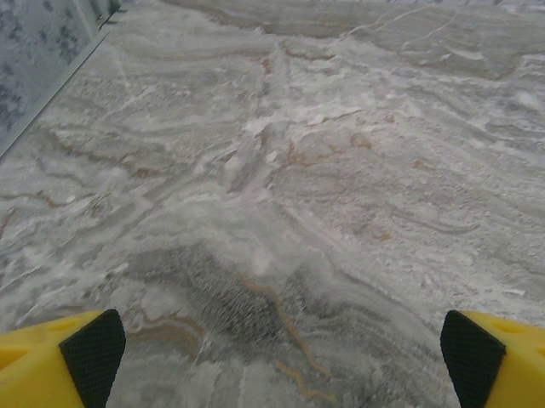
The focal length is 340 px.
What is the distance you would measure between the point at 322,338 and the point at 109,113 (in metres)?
0.222

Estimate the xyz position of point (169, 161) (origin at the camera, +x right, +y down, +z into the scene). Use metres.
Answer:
(-0.070, -0.028, 0.220)

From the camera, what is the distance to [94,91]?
270 millimetres

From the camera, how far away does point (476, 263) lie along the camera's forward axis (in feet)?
0.560

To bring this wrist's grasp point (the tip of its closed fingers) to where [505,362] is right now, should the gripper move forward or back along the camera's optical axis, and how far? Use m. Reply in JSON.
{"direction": "back", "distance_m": 0.025}

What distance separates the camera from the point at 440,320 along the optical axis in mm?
154

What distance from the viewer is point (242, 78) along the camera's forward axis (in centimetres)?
27.5

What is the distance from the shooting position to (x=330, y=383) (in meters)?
0.139

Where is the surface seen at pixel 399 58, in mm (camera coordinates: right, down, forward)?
(107, -127, 288)

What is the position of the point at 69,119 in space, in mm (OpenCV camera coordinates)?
(-156, -64, 250)

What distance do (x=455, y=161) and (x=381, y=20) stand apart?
194mm

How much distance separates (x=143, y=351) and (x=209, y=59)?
242 millimetres

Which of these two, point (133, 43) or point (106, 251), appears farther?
point (133, 43)

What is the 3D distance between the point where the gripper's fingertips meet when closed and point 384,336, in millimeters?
79

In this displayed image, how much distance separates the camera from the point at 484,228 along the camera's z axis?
184mm

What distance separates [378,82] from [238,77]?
114 mm

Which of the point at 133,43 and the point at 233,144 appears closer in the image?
the point at 233,144

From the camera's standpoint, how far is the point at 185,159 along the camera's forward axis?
22.1 cm

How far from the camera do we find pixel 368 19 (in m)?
0.332

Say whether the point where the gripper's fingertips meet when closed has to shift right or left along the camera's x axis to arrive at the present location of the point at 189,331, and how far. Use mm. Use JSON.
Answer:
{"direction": "left", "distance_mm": 42}

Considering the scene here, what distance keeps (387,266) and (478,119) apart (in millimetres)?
145

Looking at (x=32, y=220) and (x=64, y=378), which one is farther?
(x=32, y=220)

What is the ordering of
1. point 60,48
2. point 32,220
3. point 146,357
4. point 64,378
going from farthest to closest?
point 60,48 > point 32,220 > point 146,357 > point 64,378

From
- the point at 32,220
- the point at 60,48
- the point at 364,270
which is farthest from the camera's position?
the point at 60,48

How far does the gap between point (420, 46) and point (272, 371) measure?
29.7 centimetres

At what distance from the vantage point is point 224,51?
302 mm

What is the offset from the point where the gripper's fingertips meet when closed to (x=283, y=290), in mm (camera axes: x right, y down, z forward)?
(2, 7, 72)
